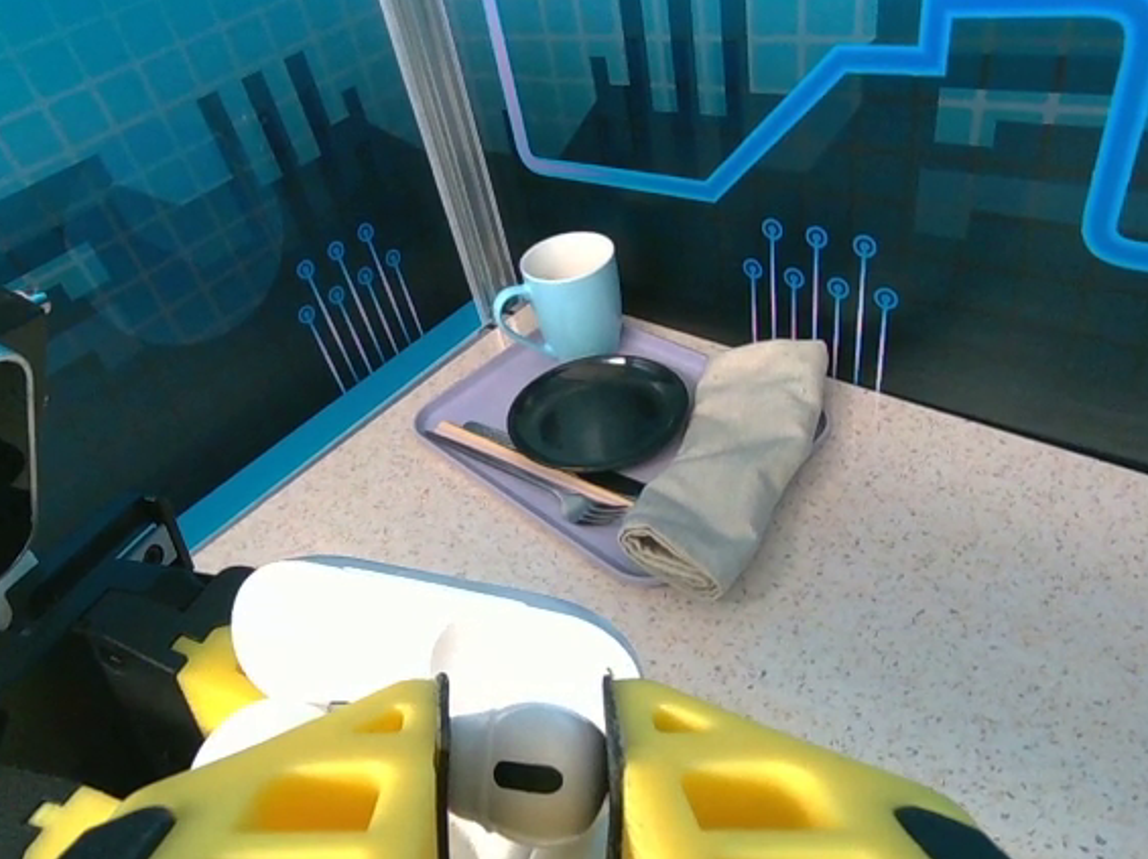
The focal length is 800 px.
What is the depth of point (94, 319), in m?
0.63
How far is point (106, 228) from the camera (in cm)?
61.5
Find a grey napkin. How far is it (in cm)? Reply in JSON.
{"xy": [697, 522], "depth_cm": 51.6}
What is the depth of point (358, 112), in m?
0.73
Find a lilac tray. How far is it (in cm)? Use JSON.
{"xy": [484, 394], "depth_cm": 73.8}
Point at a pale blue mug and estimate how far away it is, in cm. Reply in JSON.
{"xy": [569, 287], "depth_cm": 67.0}
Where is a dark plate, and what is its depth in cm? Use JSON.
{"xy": [602, 411], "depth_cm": 67.3}
